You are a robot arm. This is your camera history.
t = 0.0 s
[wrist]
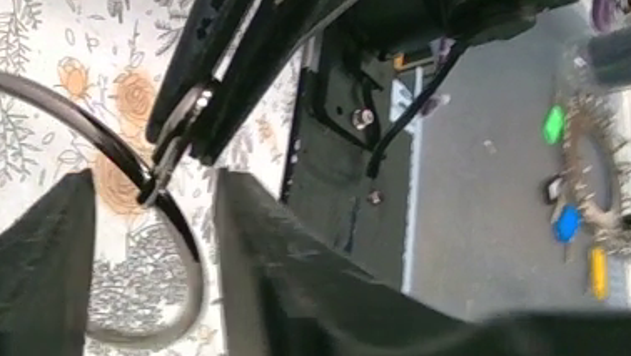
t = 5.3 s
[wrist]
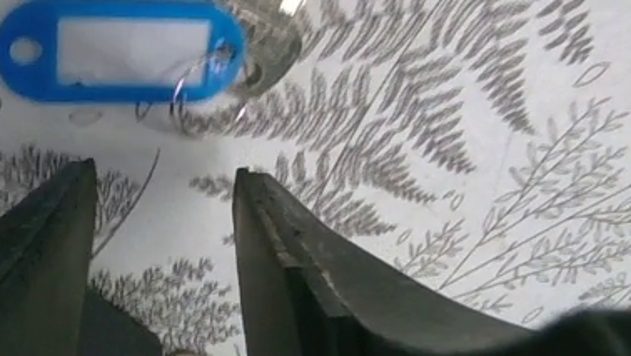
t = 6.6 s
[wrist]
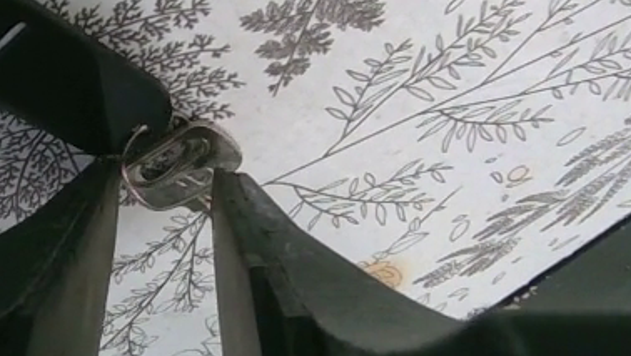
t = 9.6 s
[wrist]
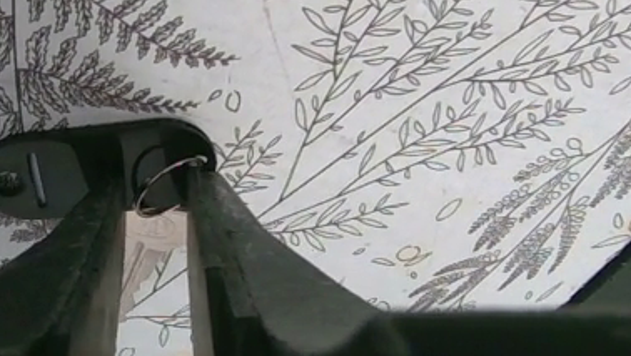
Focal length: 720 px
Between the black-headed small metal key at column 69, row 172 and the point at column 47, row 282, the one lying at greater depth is the black-headed small metal key at column 69, row 172.
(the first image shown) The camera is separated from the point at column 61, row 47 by 13.0 inches.
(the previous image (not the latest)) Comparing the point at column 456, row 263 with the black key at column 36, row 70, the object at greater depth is the point at column 456, row 263.
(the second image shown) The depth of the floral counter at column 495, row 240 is 8.7 inches.
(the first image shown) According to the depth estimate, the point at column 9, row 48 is 12.2 inches from the camera.
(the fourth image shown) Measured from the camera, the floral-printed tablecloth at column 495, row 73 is 6.3 inches away.
